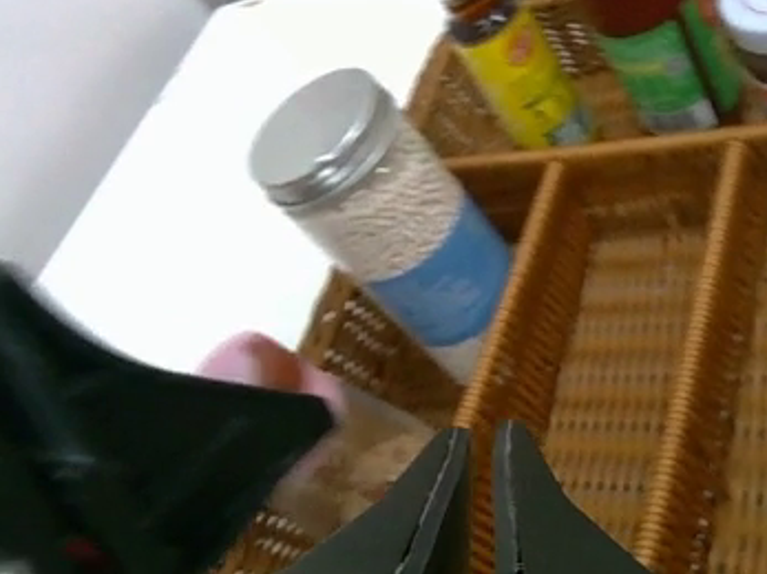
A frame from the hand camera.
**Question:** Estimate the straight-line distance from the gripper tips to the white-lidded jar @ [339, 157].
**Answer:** 6.9 in

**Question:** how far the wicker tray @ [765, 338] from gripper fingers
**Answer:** 9.1 in

